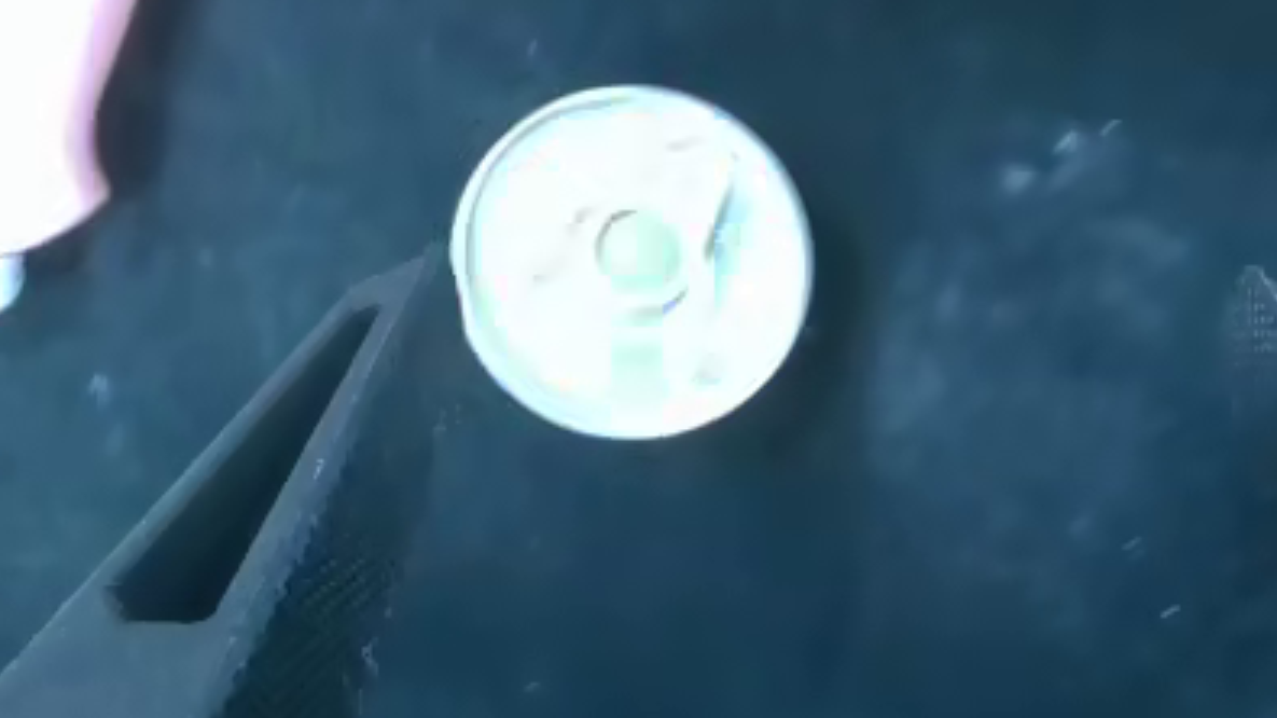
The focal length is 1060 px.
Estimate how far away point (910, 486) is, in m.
0.240
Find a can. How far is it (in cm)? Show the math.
Position in the image: (632, 260)
Edges: (598, 88), (667, 434)
Apparent size = sqrt((667 - 598)^2 + (434 - 88)^2) = 353 px
Actual size: about 6.6 cm
Depth = focal length * actual size / apparent size = 1060 * 6.6 / 353 = 19.8 cm
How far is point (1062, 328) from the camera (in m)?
0.229
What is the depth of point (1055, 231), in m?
0.224
